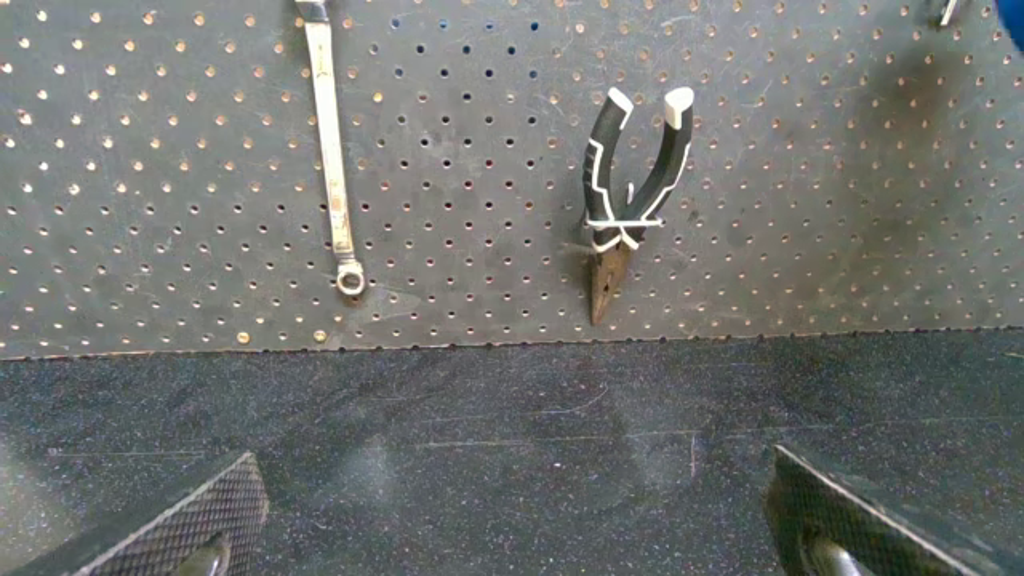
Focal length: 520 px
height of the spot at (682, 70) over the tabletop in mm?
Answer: 186 mm
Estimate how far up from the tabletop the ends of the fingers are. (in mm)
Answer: 149 mm
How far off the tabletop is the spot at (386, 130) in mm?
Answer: 151 mm
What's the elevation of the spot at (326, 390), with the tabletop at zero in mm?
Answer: 0 mm
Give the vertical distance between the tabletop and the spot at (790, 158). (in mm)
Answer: 134 mm
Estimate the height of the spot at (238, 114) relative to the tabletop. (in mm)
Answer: 160 mm
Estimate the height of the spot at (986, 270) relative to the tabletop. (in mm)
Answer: 52 mm
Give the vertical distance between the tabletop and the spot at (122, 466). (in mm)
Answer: 0 mm
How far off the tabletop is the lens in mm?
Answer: 229 mm
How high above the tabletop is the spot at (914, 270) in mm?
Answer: 53 mm
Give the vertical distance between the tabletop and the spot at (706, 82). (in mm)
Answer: 179 mm
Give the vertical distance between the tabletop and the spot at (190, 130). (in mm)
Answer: 151 mm
